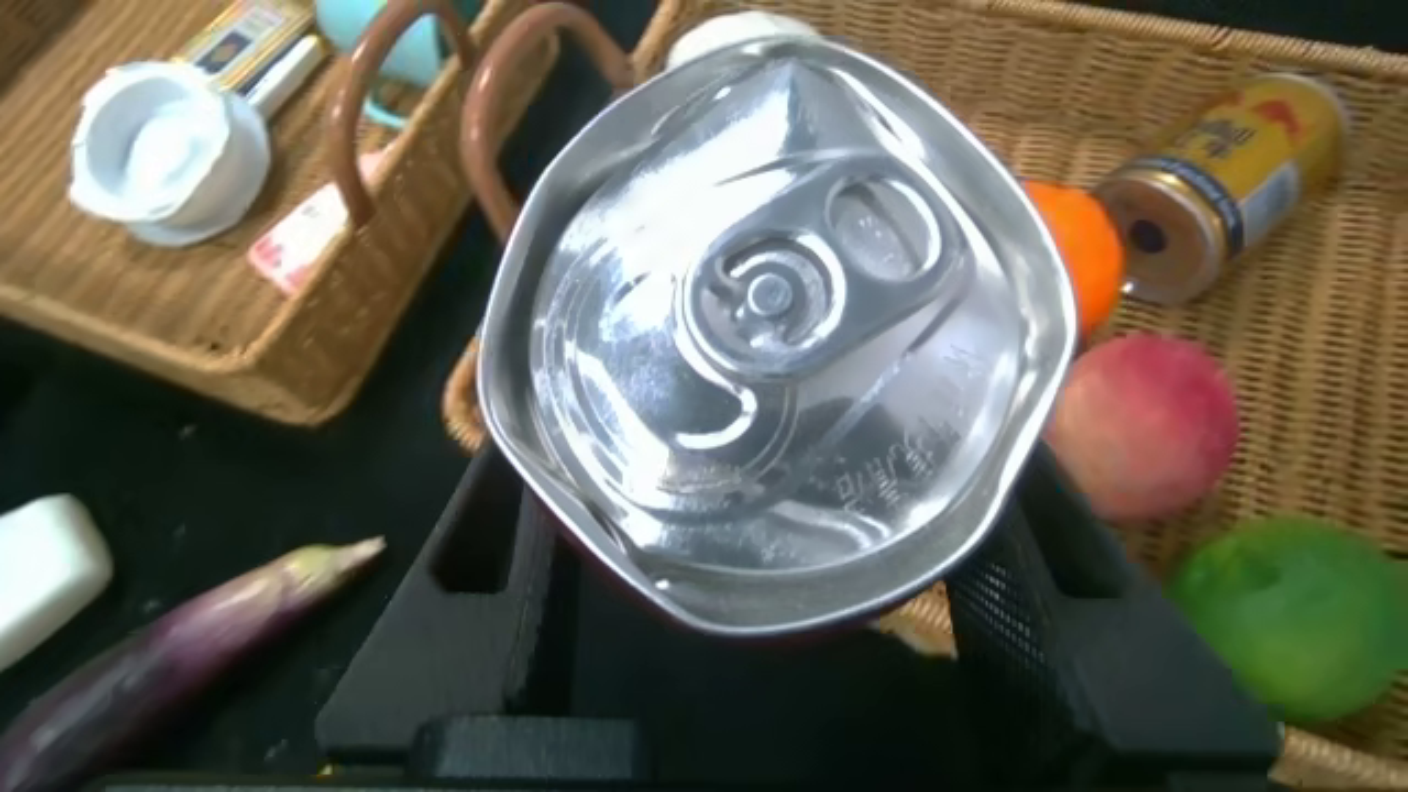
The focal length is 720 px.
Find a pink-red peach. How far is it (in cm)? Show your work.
Pixel: (1140, 430)
Edges: (1096, 349), (1197, 501)
Size in the image = √((1197 − 1096)² + (501 − 349)²) = 182 px
Physical size ≈ 6.6 cm
Distance from the camera = focal length × physical size ÷ size in the image = 720 × 6.6 ÷ 182 = 26.1 cm
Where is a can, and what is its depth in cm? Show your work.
Pixel: (1200, 196)
Edges: (1183, 125), (1263, 238)
Size in the image = √((1263 − 1183)² + (238 − 125)²) = 138 px
Physical size ≈ 5.8 cm
Distance from the camera = focal length × physical size ÷ size in the image = 720 × 5.8 ÷ 138 = 30.3 cm
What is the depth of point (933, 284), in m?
0.080
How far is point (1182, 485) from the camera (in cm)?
25.9
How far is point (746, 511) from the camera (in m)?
0.077
